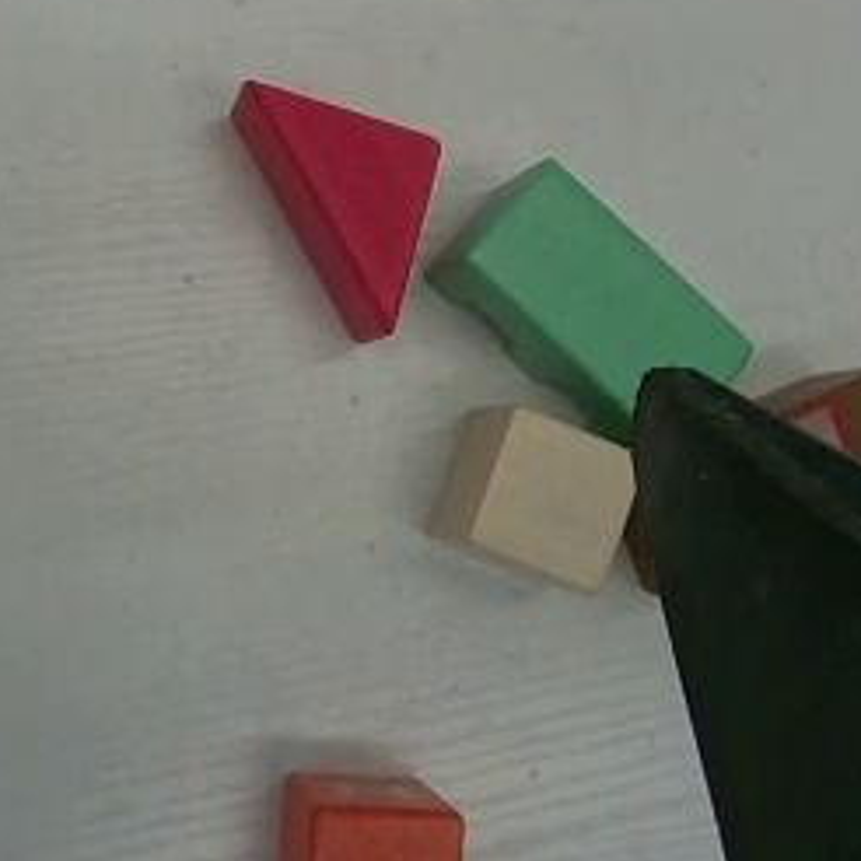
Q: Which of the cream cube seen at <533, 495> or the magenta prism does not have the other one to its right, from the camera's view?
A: the cream cube
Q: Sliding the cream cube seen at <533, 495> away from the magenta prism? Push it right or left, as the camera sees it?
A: right
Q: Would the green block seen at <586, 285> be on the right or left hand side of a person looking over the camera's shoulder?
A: right
